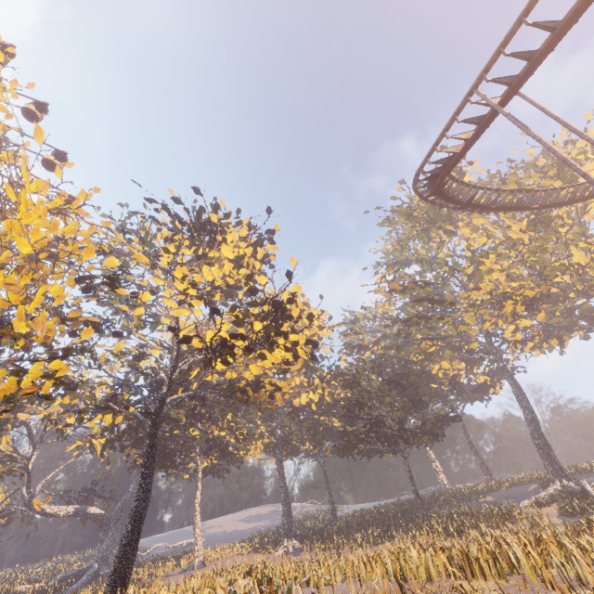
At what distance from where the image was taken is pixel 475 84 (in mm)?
11914

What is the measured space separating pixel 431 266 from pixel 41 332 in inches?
1355

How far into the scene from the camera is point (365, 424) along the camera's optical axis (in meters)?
32.8

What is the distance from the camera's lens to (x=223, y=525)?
238ft

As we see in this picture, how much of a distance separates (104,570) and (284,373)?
129ft

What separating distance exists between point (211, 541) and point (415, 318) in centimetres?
5708

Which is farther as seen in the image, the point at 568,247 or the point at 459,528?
the point at 568,247

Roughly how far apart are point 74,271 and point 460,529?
31599mm

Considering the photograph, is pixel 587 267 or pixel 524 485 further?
pixel 524 485

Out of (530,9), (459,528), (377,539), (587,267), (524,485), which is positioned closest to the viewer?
(530,9)

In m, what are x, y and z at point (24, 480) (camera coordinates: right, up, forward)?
(-38.72, -26.06, 42.22)

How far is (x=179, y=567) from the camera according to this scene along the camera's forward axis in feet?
124

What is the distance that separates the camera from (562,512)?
76.2ft

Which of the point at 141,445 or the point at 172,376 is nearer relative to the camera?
the point at 172,376

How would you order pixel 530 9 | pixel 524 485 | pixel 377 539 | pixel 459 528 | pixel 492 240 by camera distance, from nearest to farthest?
pixel 530 9
pixel 459 528
pixel 377 539
pixel 492 240
pixel 524 485

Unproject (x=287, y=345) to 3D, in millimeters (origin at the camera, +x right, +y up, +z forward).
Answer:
(-756, -3779, 23031)

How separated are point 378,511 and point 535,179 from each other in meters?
45.6

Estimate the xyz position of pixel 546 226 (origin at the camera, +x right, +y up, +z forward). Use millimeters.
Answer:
(25841, 7266, 30797)

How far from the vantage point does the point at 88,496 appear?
153ft

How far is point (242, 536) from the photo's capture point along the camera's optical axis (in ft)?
178

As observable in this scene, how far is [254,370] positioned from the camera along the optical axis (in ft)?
75.0

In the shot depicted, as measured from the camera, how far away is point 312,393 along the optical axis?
45.7 metres

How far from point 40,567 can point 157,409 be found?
6375 cm
